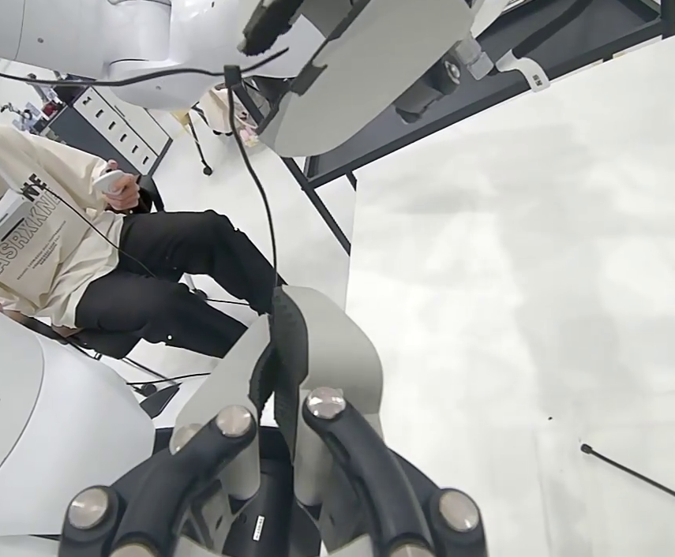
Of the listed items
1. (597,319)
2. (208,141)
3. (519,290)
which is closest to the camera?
(597,319)

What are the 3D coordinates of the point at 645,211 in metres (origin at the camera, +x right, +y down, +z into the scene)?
(0.228, -0.049, 0.299)

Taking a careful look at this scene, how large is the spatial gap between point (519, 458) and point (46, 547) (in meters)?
0.470

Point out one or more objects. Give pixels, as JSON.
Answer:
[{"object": "tie", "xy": [264, 196]}]

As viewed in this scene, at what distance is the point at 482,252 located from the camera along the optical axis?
34.6 cm

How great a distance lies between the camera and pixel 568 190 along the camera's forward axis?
341mm

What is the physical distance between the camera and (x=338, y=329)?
0.091 metres

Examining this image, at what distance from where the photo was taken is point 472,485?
24.8 centimetres

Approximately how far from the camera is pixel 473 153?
423mm

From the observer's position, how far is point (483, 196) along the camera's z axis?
0.381 meters

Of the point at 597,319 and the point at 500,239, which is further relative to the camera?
the point at 500,239

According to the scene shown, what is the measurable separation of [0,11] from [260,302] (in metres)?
0.683

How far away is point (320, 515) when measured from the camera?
81 millimetres

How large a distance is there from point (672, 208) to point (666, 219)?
1.1cm

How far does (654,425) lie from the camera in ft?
0.737

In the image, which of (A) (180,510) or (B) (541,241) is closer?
(A) (180,510)

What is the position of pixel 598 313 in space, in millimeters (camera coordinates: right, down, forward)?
(178, 25, 275)

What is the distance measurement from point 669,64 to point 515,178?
0.572ft
